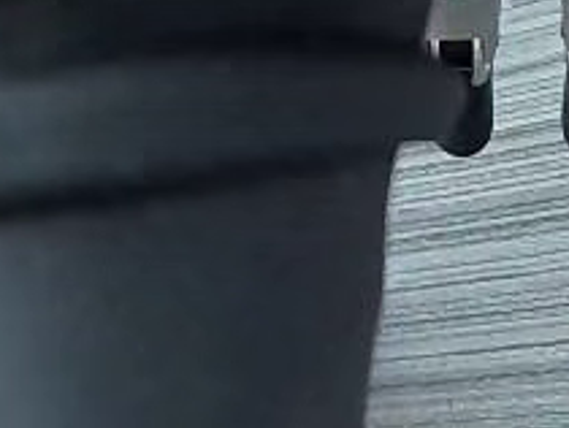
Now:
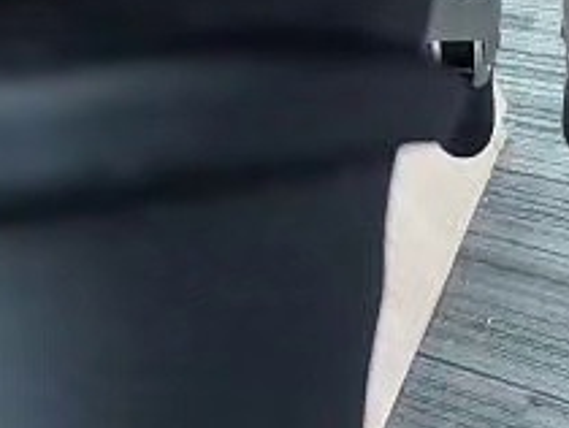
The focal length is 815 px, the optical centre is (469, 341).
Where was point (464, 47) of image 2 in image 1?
on the gripper
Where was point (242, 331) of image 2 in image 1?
on the gripper
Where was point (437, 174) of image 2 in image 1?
hidden
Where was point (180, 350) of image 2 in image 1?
on the gripper
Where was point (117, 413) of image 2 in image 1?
on the gripper
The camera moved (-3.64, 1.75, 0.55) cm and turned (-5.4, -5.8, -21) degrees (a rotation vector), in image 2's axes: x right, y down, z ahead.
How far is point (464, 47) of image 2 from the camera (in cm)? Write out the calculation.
Match in image 1: it moves with the camera, so can't triangulate
Depth by eye ~ 13.7 cm
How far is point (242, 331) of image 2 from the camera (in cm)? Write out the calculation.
Match in image 1: it moves with the camera, so can't triangulate
Depth by eye ~ 5.0 cm
